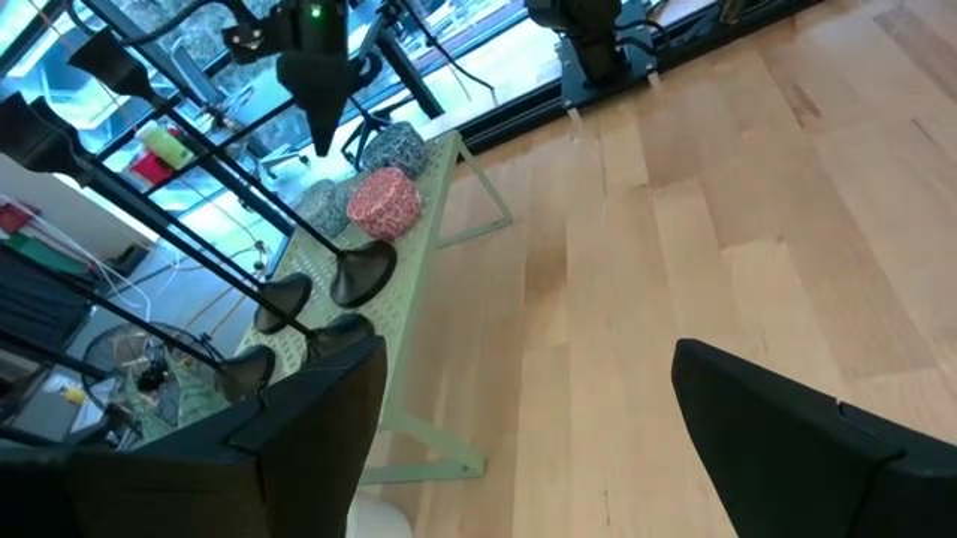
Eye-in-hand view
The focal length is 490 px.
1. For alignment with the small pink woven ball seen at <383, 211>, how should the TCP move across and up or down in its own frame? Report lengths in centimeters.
To line the gripper up with the small pink woven ball seen at <383, 211> in its own frame, it should move 9.5 centimeters to the left and 3.5 centimeters down.
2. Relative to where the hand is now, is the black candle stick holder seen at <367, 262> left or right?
From what I can see, left.
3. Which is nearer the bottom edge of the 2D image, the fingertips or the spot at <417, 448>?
The spot at <417, 448> is closer to the bottom edge than the fingertips.
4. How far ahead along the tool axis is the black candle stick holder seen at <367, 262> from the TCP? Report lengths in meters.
Estimated 0.290 meters.
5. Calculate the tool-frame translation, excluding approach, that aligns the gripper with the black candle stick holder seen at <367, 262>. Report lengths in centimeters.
It's 10.9 centimeters to the left and 7.5 centimeters down in the gripper's frame.
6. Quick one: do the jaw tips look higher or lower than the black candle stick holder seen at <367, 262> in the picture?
In the picture, the jaw tips appear lower than the black candle stick holder seen at <367, 262>.
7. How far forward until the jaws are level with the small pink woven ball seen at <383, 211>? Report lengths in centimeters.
Looks like 30.6 centimeters.
